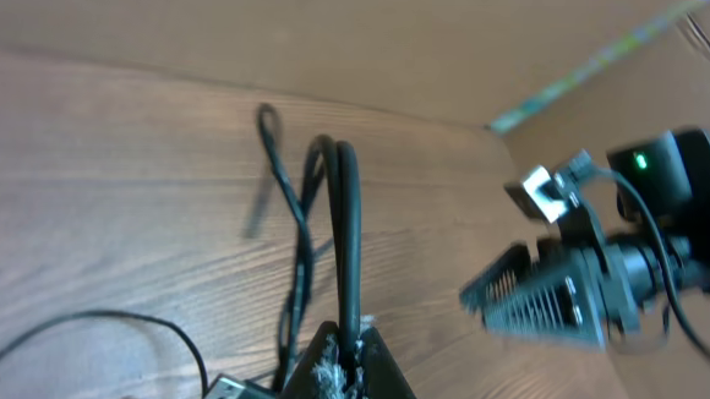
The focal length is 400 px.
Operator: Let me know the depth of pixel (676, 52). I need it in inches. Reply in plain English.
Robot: The camera sees pixel (676, 52) at a depth of 32.0 in.
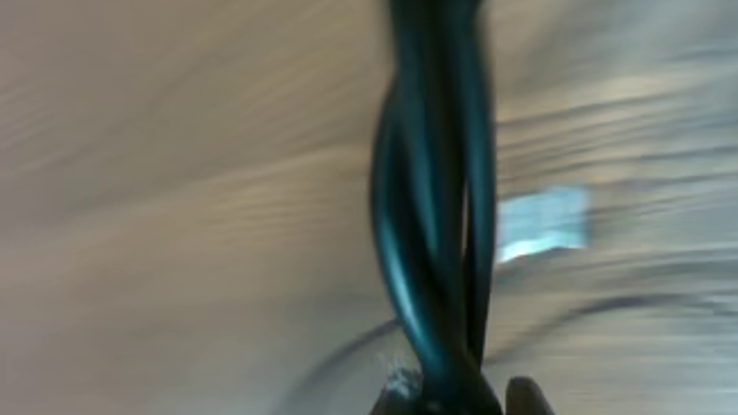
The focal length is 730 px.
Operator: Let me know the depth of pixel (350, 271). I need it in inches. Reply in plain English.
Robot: The camera sees pixel (350, 271) at a depth of 15.1 in.
